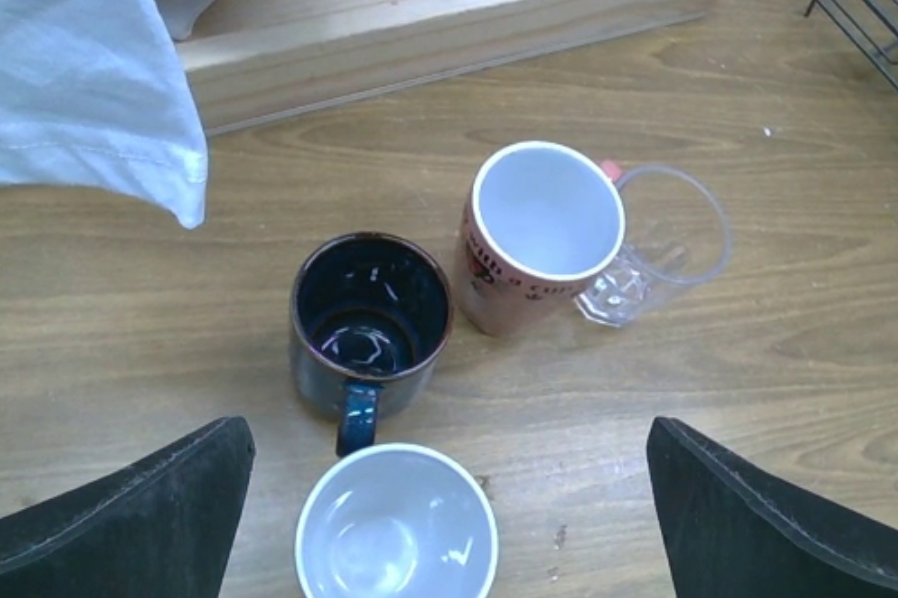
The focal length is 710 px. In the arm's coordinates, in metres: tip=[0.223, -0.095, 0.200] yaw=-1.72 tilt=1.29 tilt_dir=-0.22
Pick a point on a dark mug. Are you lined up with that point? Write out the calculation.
Dark mug: pixel (371, 308)
Where the gripper would land if lowered vertically: (366, 548)
Gap right in the picture ≈ -0.006 m
Gap up in the picture ≈ 0.107 m
Picture right, in the arm's axes = (cos(yaw), sin(yaw)) = (cos(-1.72), sin(-1.72)) = (-0.149, -0.989)
Picture up, in the arm's axes = (-sin(yaw), cos(yaw)) = (0.989, -0.149)
Move = gap right × picture right + gap up × picture up = -0.006 × (-0.149, -0.989) + 0.107 × (0.989, -0.149) = (0.107, -0.010) m
Goal = tip + move = (0.223, -0.095) + (0.107, -0.010) = (0.330, -0.105) m
Length of the move = √(0.107² + (-0.010)²) = 0.107 m
Lined up (within 0.02 m)? 0.107 ≥ 0.02, so no
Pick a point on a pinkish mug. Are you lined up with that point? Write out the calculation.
Pinkish mug: pixel (542, 232)
Where the gripper would land if lowered vertically: (366, 548)
Gap right in the picture ≈ 0.075 m
Gap up in the picture ≈ 0.150 m
Picture right, in the arm's axes = (cos(yaw), sin(yaw)) = (cos(-1.72), sin(-1.72)) = (-0.149, -0.989)
Picture up, in the arm's axes = (-sin(yaw), cos(yaw)) = (0.989, -0.149)
Move = gap right × picture right + gap up × picture up = 0.075 × (-0.149, -0.989) + 0.150 × (0.989, -0.149) = (0.137, -0.097) m
Goal = tip + move = (0.223, -0.095) + (0.137, -0.097) = (0.360, -0.192) m
Length of the move = √(0.137² + (-0.097)²) = 0.168 m
Lined up (within 0.02 m)? 0.168 ≥ 0.02, so no
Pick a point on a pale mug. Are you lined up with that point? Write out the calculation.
Pale mug: pixel (396, 548)
Where the gripper would land if lowered vertically: (366, 548)
Gap right in the picture ≈ 0.013 m
Gap up in the picture ≈ 0.000 m
Picture right, in the arm's axes = (cos(yaw), sin(yaw)) = (cos(-1.72), sin(-1.72)) = (-0.149, -0.989)
Picture up, in the arm's axes = (-sin(yaw), cos(yaw)) = (0.989, -0.149)
Move = gap right × picture right + gap up × picture up = 0.013 × (-0.149, -0.989) + 0.000 × (0.989, -0.149) = (-0.002, -0.013) m
Goal = tip + move = (0.223, -0.095) + (-0.002, -0.013) = (0.221, -0.108) m
Length of the move = √((-0.002)² + (-0.013)²) = 0.013 m
Lined up (within 0.02 m)? 0.013 < 0.02, so yes
